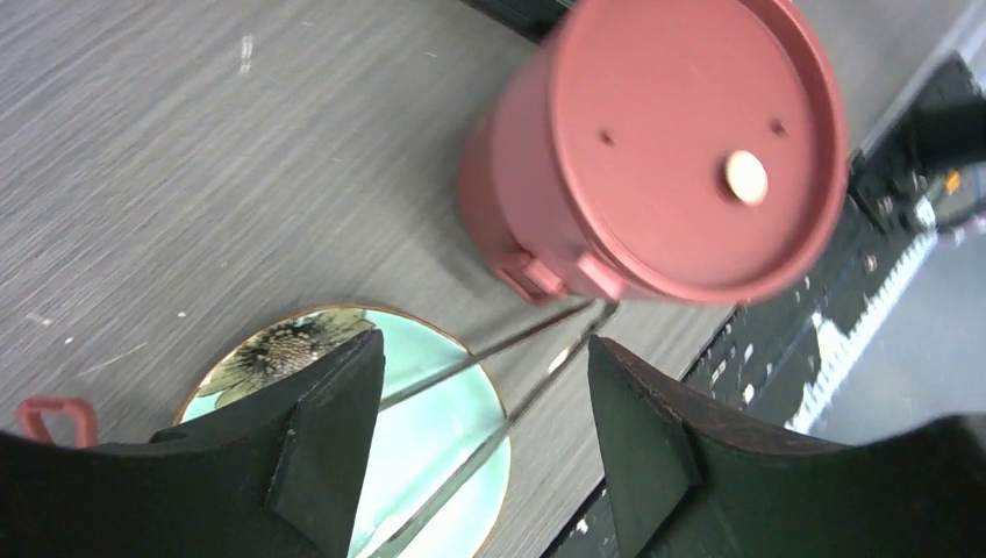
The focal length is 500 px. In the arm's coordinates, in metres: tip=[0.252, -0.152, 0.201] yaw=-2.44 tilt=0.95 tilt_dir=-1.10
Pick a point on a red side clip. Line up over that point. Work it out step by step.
Red side clip: pixel (38, 406)
Where the gripper would land: (405, 322)
Gap right in the image ~ -0.182 m
Gap up in the image ~ -0.040 m
Image right, in the arm's axes = (cos(yaw), sin(yaw)) = (cos(-2.44), sin(-2.44)) = (-0.764, -0.645)
Image up, in the arm's axes = (-sin(yaw), cos(yaw)) = (0.645, -0.764)
Move = gap right * image right + gap up * image up = -0.182 * (-0.764, -0.645) + (-0.040) * (0.645, -0.764) = (0.113, 0.148) m
Target = tip + move = (0.252, -0.152) + (0.113, 0.148) = (0.365, -0.004) m
Length of the move = sqrt(0.113**2 + 0.148**2) = 0.186 m
Lined up to begin with (within 0.02 m)? 0.186 >= 0.02, so no
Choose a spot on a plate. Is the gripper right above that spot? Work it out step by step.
Plate: pixel (433, 429)
Where the gripper would land: (405, 322)
Gap right in the image ~ 0.018 m
Gap up in the image ~ -0.068 m
Image right, in the arm's axes = (cos(yaw), sin(yaw)) = (cos(-2.44), sin(-2.44)) = (-0.764, -0.645)
Image up, in the arm's axes = (-sin(yaw), cos(yaw)) = (0.645, -0.764)
Move = gap right * image right + gap up * image up = 0.018 * (-0.764, -0.645) + (-0.068) * (0.645, -0.764) = (-0.058, 0.040) m
Target = tip + move = (0.252, -0.152) + (-0.058, 0.040) = (0.194, -0.112) m
Length of the move = sqrt((-0.058)**2 + 0.040**2) = 0.070 m
Lined up (within 0.02 m)? 0.070 >= 0.02, so no
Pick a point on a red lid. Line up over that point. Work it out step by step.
Red lid: pixel (693, 81)
Where the gripper would land: (405, 322)
Gap right in the image ~ 0.100 m
Gap up in the image ~ 0.105 m
Image right, in the arm's axes = (cos(yaw), sin(yaw)) = (cos(-2.44), sin(-2.44)) = (-0.764, -0.645)
Image up, in the arm's axes = (-sin(yaw), cos(yaw)) = (0.645, -0.764)
Move = gap right * image right + gap up * image up = 0.100 * (-0.764, -0.645) + 0.105 * (0.645, -0.764) = (-0.009, -0.145) m
Target = tip + move = (0.252, -0.152) + (-0.009, -0.145) = (0.243, -0.297) m
Length of the move = sqrt((-0.009)**2 + (-0.145)**2) = 0.145 m
Lined up to begin with (within 0.02 m)? 0.145 >= 0.02, so no
